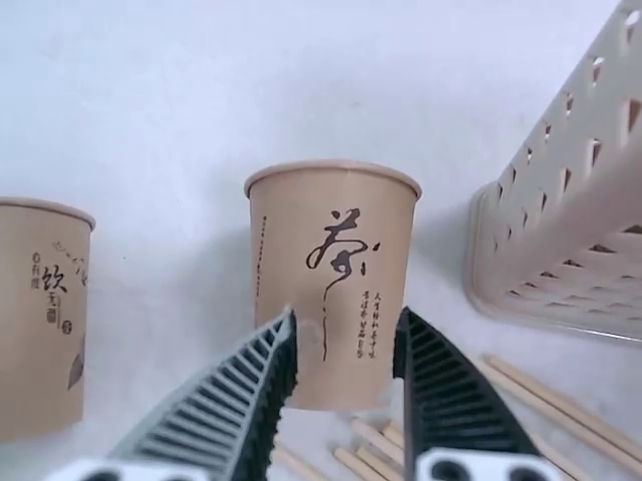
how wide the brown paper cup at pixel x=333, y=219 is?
About 5.5 cm.
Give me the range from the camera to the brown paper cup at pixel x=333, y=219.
15.4 cm or so.
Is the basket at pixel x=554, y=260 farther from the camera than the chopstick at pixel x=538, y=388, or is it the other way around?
The chopstick lies farther out.
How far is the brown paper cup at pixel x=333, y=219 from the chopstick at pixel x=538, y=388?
The distance is about 12.8 cm.
